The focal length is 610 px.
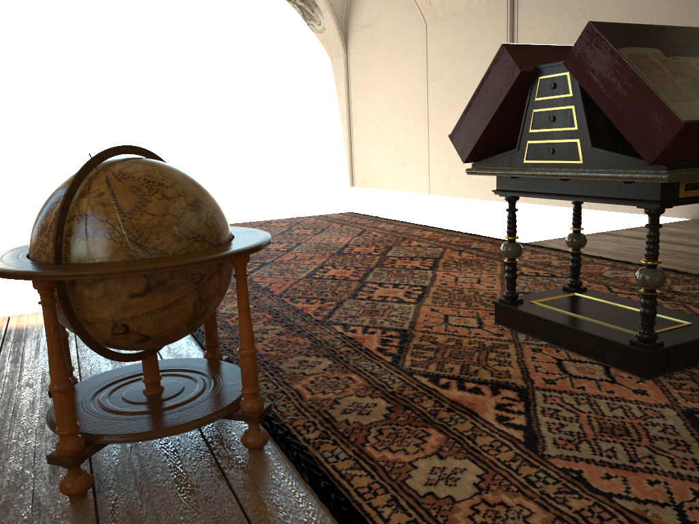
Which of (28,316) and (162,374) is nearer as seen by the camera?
(162,374)

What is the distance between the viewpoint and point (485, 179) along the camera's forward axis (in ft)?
45.1

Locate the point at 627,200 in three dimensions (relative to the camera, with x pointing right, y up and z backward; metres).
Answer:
(1.53, 0.41, -3.34)

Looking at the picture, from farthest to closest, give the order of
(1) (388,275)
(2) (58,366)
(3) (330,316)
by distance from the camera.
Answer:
(1) (388,275) → (3) (330,316) → (2) (58,366)

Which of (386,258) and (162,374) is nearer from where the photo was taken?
(162,374)

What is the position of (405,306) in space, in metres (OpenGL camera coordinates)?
(0.47, -0.28, -5.15)

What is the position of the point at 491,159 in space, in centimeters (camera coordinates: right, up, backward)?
(98, 79, -417)

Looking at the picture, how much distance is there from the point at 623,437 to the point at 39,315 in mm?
4953

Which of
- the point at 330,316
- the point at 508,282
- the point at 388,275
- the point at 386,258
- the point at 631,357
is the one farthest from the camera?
the point at 386,258

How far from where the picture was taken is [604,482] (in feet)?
7.95

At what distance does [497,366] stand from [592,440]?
3.23ft

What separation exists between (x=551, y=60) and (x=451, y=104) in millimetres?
11085

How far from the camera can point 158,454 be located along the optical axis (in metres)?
2.88

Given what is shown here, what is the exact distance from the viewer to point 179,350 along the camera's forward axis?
437 centimetres

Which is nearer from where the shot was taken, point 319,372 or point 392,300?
point 319,372

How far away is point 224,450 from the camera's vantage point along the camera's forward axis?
2881mm

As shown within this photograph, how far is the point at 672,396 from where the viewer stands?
318 cm

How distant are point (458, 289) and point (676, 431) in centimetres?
293

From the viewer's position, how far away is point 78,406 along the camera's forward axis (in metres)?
2.88

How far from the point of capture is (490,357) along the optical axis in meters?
3.87

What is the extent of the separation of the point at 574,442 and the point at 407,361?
130 cm

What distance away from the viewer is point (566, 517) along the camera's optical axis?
2.21 m

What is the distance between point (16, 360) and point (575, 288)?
417 centimetres
